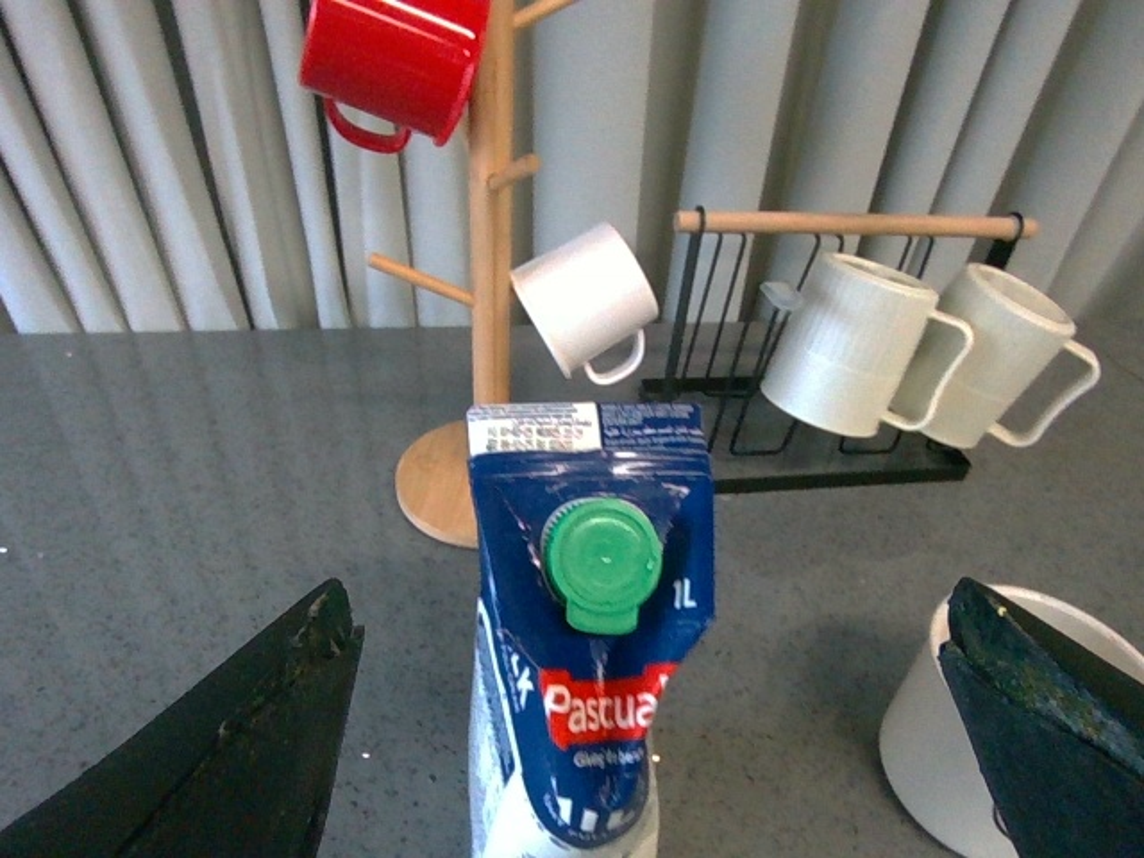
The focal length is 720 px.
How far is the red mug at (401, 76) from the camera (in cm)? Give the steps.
Actual size: about 7.5 cm
Edge pixels: (299, 76), (474, 76)
Size in the image = 474 - 299 = 175 px
Distance from the camera = focal length * actual size / size in the image = 720 * 7.5 / 175 = 30.9 cm
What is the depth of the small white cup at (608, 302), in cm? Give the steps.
Actual size: about 6.7 cm
Edge pixels: (543, 337), (648, 282)
Size in the image = sqrt((648 - 543)^2 + (337 - 282)^2) = 119 px
Distance from the camera = focal length * actual size / size in the image = 720 * 6.7 / 119 = 40.5 cm
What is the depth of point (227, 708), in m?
0.072
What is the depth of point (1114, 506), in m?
0.520
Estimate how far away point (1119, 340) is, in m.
0.756
